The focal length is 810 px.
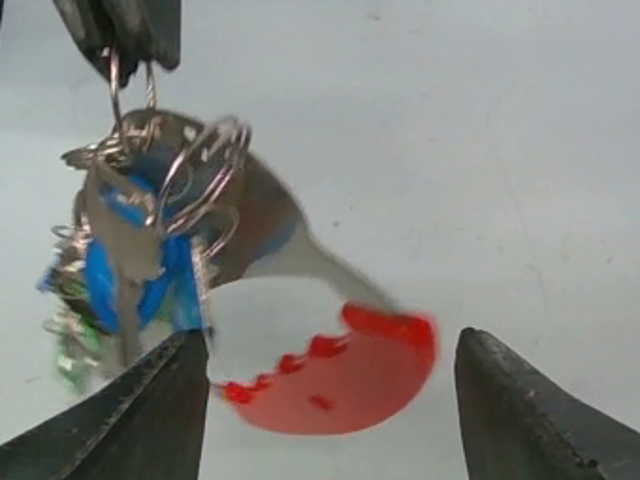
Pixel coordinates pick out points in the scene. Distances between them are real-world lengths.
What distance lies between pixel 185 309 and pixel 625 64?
0.483 metres

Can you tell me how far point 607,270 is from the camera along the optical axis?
467 mm

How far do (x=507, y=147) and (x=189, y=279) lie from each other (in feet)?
1.246

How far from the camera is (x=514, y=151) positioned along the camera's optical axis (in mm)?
504

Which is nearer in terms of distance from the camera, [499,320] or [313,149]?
[499,320]

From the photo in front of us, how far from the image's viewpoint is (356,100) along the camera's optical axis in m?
0.507

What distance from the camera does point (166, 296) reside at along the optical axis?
16.4 centimetres

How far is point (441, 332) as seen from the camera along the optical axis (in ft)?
1.411

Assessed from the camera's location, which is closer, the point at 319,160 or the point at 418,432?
the point at 418,432

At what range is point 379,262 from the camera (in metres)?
0.447

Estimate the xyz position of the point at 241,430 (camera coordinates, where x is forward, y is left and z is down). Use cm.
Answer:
(38.7, 3.7, 9.1)

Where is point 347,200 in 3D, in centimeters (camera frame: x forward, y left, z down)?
(46.6, -1.6, -2.3)

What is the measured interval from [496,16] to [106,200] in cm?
46.6

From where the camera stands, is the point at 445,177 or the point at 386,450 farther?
the point at 445,177

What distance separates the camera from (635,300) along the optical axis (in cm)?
45.8

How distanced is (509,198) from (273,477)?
0.219 m

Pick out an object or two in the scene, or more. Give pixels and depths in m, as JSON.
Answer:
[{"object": "keys", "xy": [130, 251], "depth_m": 0.162}]

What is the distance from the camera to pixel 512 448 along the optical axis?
0.101m
